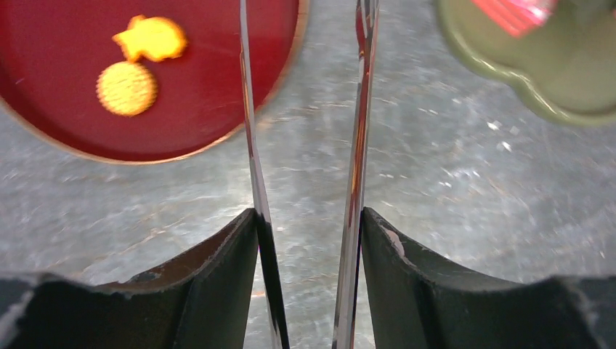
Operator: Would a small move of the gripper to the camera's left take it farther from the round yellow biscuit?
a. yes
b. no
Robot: b. no
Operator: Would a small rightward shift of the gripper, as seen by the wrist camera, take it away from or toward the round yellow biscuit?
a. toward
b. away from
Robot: b. away from
